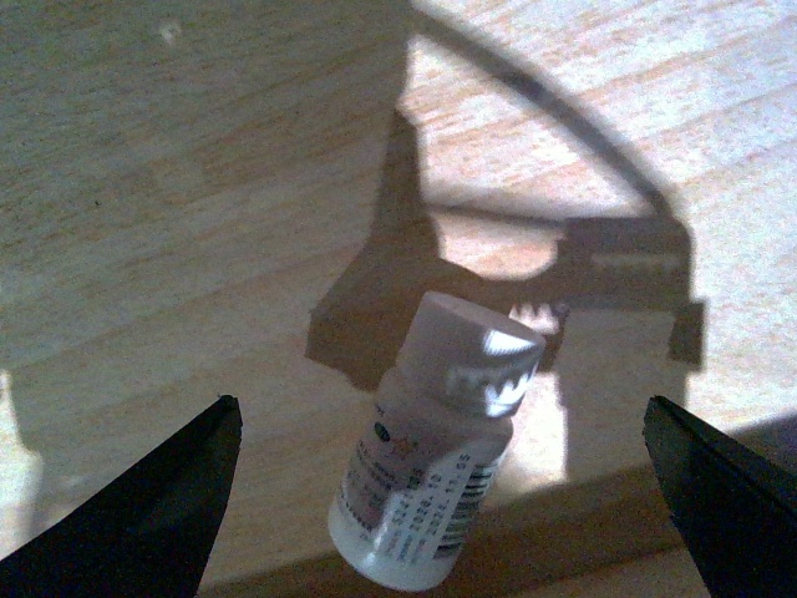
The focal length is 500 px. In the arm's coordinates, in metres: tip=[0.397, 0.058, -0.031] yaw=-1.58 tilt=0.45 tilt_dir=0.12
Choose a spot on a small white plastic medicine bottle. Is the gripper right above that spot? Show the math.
Small white plastic medicine bottle: at (430, 474)
Where the gripper would land: (437, 416)
Offset right in the image ~ -0.001 m
Offset up in the image ~ -0.007 m
Image right, in the arm's axes = (cos(yaw), sin(yaw)) = (cos(-1.58), sin(-1.58)) = (-0.009, -1.000)
Image up, in the arm's axes = (-sin(yaw), cos(yaw)) = (1.000, -0.009)
Move = offset right * image right + offset up * image up = -0.001 * (-0.009, -1.000) + (-0.007) * (1.000, -0.009) = (-0.007, 0.001) m
Goal = tip + move = (0.397, 0.058) + (-0.007, 0.001) = (0.390, 0.059) m
Length of the move = sqrt((-0.007)**2 + 0.001**2) = 0.007 m
Lined up (within 0.02 m)? 0.007 < 0.02, so yes
